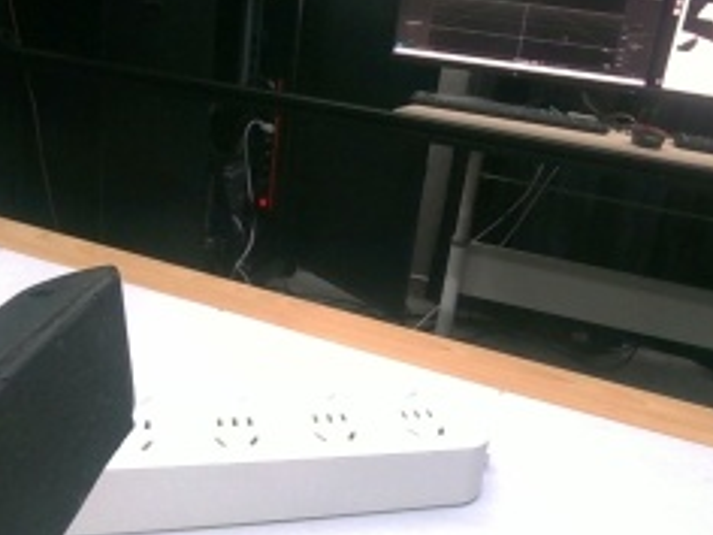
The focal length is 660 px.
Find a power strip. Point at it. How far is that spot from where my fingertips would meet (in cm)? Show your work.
Where the fingertips would meet: at (416, 285), depth ≈ 11.2 cm
Power strip: at (246, 460), depth ≈ 26.3 cm
Ahead = object depth − fingertip depth = 26.3 − 11.2 = 15.1 cm
Right of the fingertips ≈ -5.6 cm
Down from the fingertips ≈ 7.9 cm
Straight-line distance = √(ahead² + right² + down²) = √(15.1² + (-5.6)² + 7.9²) = 17.9 cm
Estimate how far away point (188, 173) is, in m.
1.70
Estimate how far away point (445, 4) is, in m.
1.68
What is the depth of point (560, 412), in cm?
40.2
